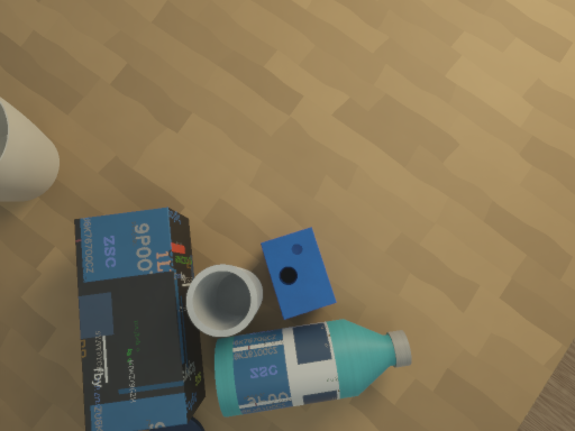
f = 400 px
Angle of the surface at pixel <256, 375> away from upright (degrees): 84°
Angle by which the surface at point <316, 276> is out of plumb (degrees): 90°
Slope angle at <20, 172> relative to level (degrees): 84°
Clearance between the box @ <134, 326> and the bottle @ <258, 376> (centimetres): 2.3 cm
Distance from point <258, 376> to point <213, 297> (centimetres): 8.9 cm
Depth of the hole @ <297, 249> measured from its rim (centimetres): 0.4 cm
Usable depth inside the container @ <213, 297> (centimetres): 9.0 cm
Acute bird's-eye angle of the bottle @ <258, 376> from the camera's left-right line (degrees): 9°
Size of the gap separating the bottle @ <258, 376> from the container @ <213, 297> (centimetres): 1.0 cm
